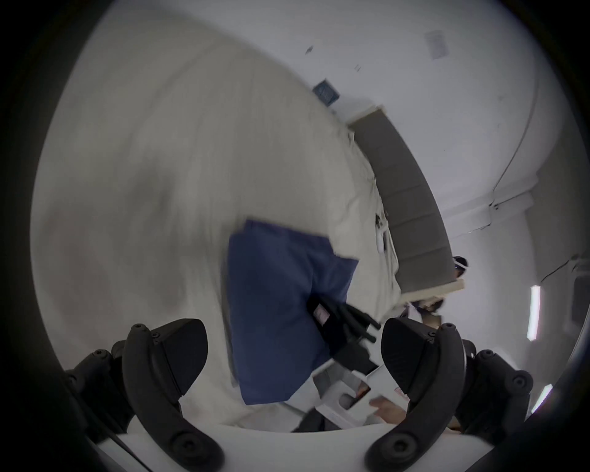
**Question:** Is the point at x=221, y=292 at a shallower depth than the point at x=155, y=242?
1: Yes
2: No
**Answer:** 2

**Question:** Is the point at x=253, y=202 at a shallower depth than the point at x=197, y=171?
1: Yes
2: No
**Answer:** 2

**Question:** Is the point at x=403, y=112 at a shallower depth than the point at x=345, y=313?
1: No
2: Yes
**Answer:** 1

**Question:** Report the depth value at the point at x=300, y=253.
1: 2.4 inches
2: 17.5 inches
3: 4.7 inches
4: 9.1 inches
**Answer:** 4

**Question:** I need the actual distance from the point at x=155, y=242 to the point at x=197, y=171, not the on-screen one.
1: 5.5 inches
2: 3.4 inches
**Answer:** 2

**Question:** dist the point at x=300, y=253 to the point at x=345, y=313?
1: 21.1 inches
2: 6.8 inches
3: 3.8 inches
4: 12.0 inches
**Answer:** 3

